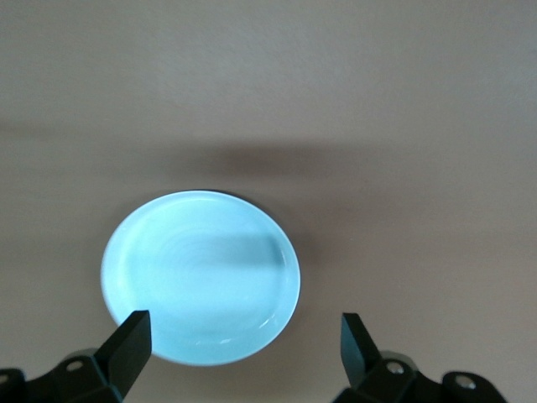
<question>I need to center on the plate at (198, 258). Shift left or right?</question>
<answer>left</answer>
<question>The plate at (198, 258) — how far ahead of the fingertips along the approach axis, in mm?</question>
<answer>Looks like 152 mm.</answer>
